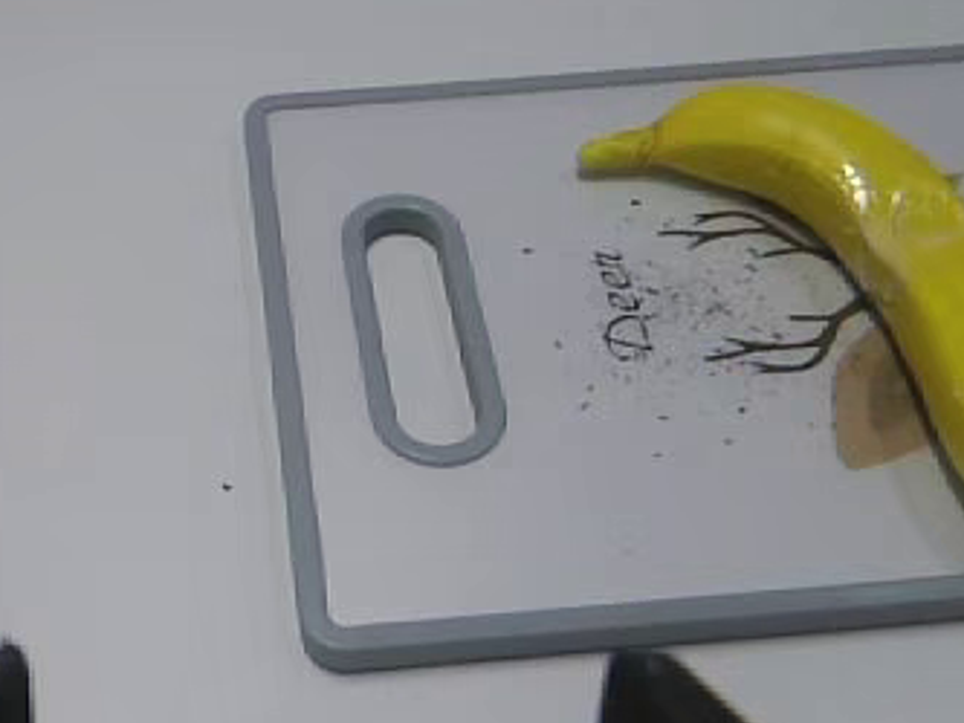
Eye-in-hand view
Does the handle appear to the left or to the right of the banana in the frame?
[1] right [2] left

[2] left

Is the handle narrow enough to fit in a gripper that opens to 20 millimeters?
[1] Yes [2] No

[2] No

